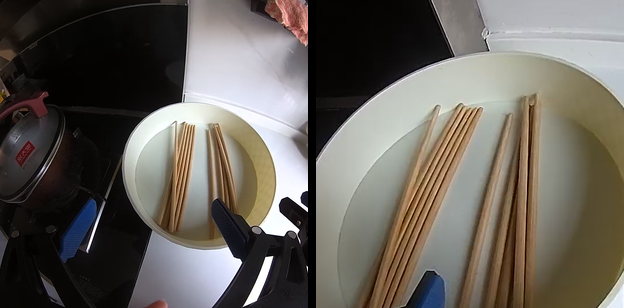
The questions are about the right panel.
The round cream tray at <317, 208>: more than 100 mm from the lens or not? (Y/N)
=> Y
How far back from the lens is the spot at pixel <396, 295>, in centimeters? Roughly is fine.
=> 26 cm
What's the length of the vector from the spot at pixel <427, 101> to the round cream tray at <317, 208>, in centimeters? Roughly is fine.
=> 15 cm
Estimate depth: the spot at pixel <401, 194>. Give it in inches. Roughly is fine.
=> 13 in
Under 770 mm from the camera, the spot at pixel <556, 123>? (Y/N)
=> Y
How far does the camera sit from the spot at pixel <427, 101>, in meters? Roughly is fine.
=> 0.37 m
